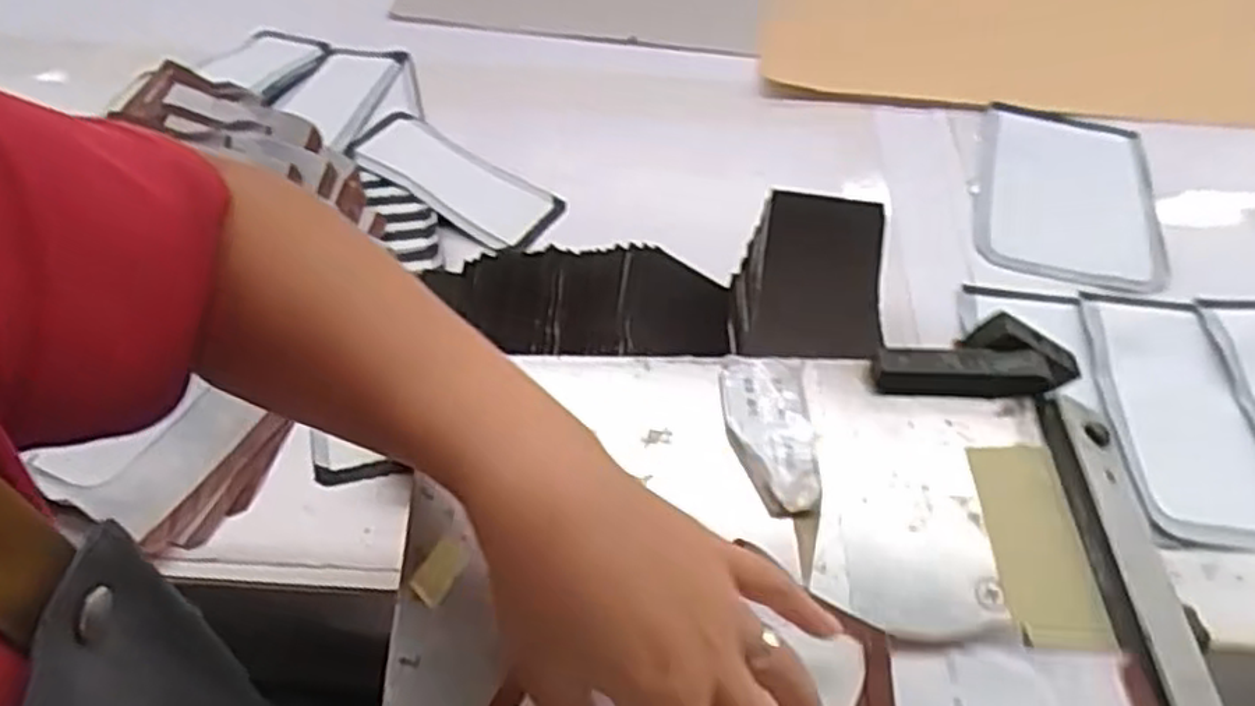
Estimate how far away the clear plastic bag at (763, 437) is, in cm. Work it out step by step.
Endpoints: (754, 359), (790, 516)
Actual span ≈ 7.1 cm
Span in pixels = √((790 - 754)² + (516 - 359)²) = 161 px
Focal length ≈ 900 px
Depth = focal length × actual span / span in pixels = 900 × 7.1 / 161 = 39.7 cm
